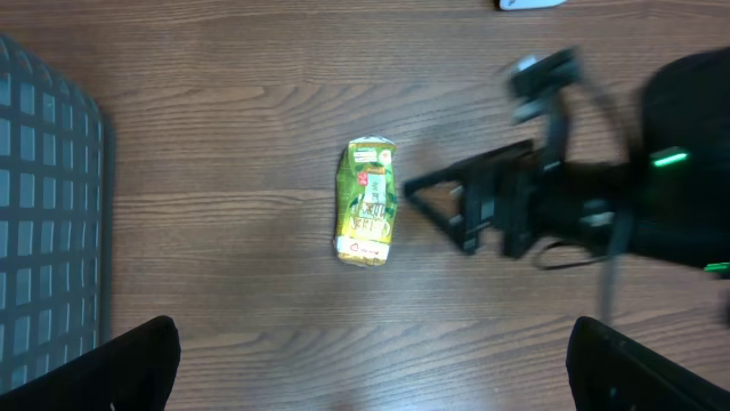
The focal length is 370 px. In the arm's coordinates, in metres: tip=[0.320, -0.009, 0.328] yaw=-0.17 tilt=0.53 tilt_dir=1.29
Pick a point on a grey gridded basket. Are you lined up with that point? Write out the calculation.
Grey gridded basket: pixel (57, 136)
Going straight down, the gripper lands at: (346, 257)
Error right in the picture ≈ -0.260 m
Error up in the picture ≈ 0.111 m
Picture right, in the arm's axes = (cos(yaw), sin(yaw)) = (cos(-0.17), sin(-0.17)) = (0.986, -0.169)
Picture up, in the arm's axes = (-sin(yaw), cos(yaw)) = (0.169, 0.986)
Move = error right × picture right + error up × picture up = -0.260 × (0.986, -0.169) + 0.111 × (0.169, 0.986) = (-0.238, 0.153) m
Goal = tip + move = (0.320, -0.009) + (-0.238, 0.153) = (0.082, 0.144) m
Length of the move = √((-0.238)² + 0.153²) = 0.283 m
Lined up (within 0.02 m)? 0.283 ≥ 0.02, so no
